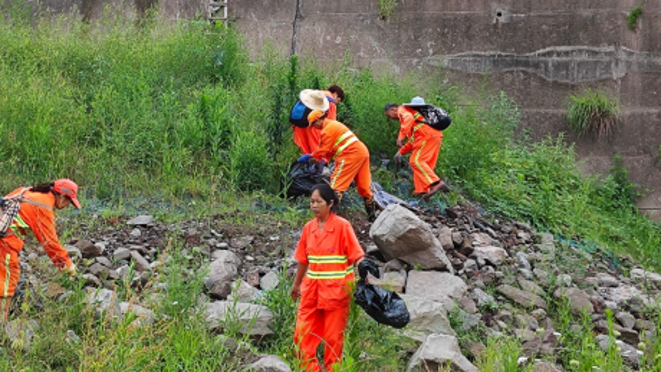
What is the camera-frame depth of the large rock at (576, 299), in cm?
687.9
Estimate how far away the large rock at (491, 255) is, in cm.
763.7
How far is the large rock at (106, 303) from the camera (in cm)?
560.4
